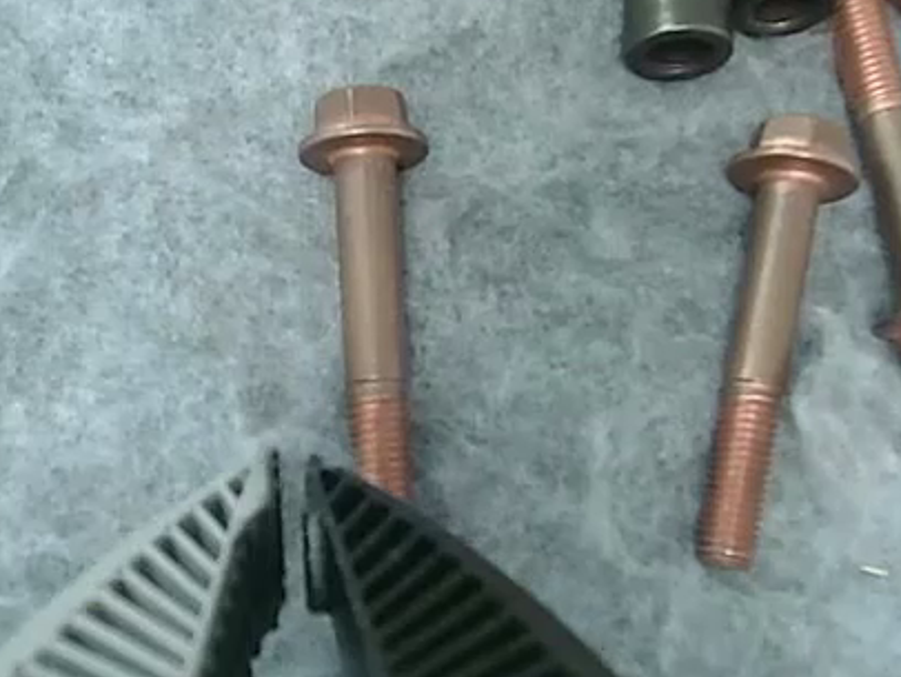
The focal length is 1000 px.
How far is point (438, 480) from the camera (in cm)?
15.6
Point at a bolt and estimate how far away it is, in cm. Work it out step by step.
Pixel: (369, 276)
Edge pixels: (352, 436), (366, 88)
Size in pixels = √((366 − 352)² + (436 − 88)²) = 348 px
Real size ≈ 5.4 cm
Depth = focal length × real size / size in pixels = 1000 × 5.4 / 348 = 15.5 cm
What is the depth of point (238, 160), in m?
0.161
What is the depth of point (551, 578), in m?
0.155
